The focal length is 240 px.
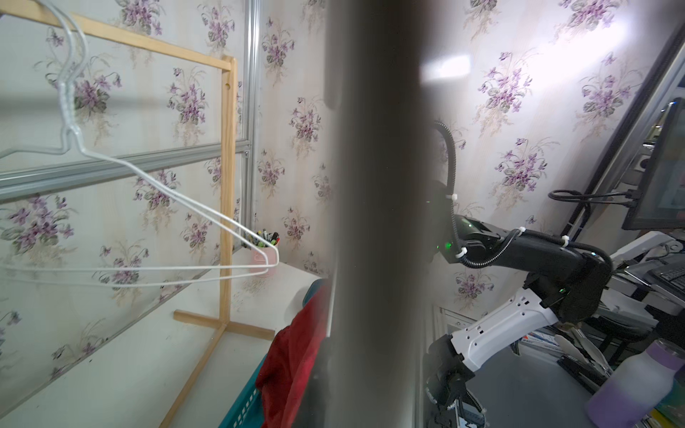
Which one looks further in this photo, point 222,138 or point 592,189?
point 592,189

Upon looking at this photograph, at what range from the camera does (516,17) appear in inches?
22.92

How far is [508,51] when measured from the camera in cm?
60.6

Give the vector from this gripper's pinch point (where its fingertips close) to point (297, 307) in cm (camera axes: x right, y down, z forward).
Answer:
(-12.8, 23.3, 65.5)

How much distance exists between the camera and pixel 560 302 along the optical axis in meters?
0.435

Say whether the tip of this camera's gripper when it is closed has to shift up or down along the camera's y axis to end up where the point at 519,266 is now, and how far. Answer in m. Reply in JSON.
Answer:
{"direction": "down", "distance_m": 0.037}

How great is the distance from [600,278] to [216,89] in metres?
0.972

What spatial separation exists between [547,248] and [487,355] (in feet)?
0.797

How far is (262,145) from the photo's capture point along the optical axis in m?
0.893

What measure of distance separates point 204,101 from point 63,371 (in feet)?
2.194

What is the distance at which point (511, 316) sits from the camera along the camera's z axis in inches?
18.93

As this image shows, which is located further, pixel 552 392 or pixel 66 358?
pixel 552 392

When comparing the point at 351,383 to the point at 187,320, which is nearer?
the point at 351,383

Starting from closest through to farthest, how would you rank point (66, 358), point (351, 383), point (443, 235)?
point (351, 383) → point (443, 235) → point (66, 358)

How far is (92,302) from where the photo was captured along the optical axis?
0.544m

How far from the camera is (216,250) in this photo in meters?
0.901

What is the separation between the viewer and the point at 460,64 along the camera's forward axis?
64.5 centimetres

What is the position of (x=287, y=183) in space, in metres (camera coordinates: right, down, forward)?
(-0.193, -0.099, 0.911)

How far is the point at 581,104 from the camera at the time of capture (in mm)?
590

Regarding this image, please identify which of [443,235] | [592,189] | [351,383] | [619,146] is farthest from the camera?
[592,189]

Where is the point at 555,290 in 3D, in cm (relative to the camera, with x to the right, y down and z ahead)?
(39.6, 13.5, 43.8)

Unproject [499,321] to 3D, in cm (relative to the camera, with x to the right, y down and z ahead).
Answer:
(33.1, 21.2, 49.3)

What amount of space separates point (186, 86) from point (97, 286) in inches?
19.60

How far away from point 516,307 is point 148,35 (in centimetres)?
94.6

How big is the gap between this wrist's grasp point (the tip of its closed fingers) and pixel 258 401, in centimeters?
47.3

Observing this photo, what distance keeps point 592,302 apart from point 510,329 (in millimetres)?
136

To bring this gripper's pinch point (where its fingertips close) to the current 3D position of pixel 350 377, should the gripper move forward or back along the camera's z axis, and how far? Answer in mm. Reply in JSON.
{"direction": "back", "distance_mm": 20}
